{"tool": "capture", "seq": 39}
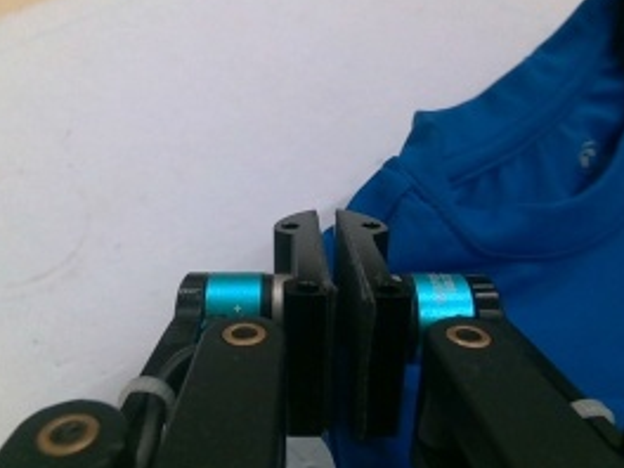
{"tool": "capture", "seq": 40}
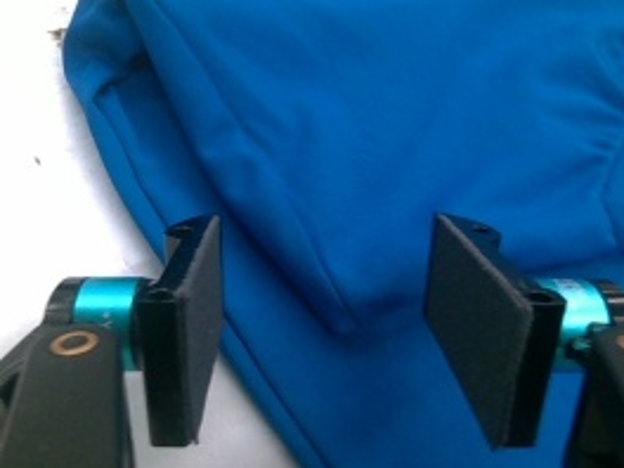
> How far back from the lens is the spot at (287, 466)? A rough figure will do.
approx. 4 inches
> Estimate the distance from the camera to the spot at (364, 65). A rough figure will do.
approx. 6 inches
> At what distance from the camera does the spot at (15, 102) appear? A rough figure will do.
approx. 5 inches
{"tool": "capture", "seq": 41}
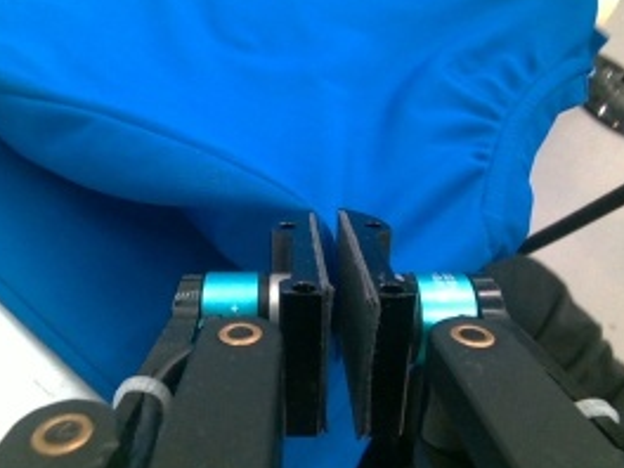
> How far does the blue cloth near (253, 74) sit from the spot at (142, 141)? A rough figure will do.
approx. 3 inches
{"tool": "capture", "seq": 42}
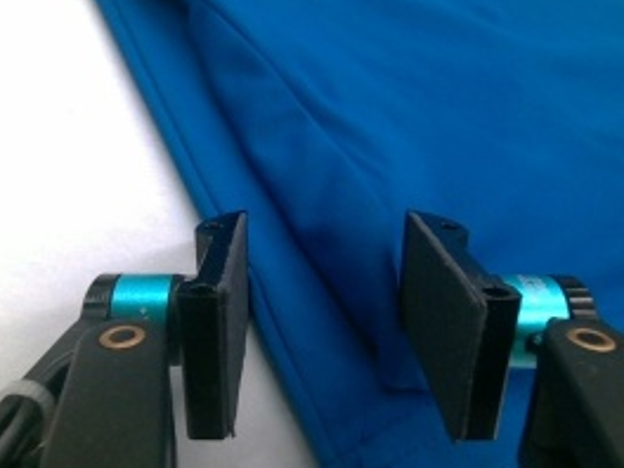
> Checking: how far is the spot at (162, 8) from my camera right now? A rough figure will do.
approx. 6 inches
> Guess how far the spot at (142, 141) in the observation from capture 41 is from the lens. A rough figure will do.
approx. 5 inches
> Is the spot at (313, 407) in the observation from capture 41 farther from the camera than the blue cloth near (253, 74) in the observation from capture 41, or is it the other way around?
the blue cloth near (253, 74) in the observation from capture 41
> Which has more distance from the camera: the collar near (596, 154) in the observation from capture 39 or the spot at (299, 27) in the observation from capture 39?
the spot at (299, 27) in the observation from capture 39
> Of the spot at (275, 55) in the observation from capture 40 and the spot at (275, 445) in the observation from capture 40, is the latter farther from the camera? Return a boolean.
false
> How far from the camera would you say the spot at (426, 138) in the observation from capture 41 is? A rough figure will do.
approx. 8 inches
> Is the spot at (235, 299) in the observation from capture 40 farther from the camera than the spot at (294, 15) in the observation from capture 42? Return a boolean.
false
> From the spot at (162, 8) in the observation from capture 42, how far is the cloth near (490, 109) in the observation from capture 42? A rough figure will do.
approx. 4 inches
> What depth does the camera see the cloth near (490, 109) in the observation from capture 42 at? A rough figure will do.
approx. 6 inches
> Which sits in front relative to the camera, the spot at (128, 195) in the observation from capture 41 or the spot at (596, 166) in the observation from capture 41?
the spot at (128, 195) in the observation from capture 41
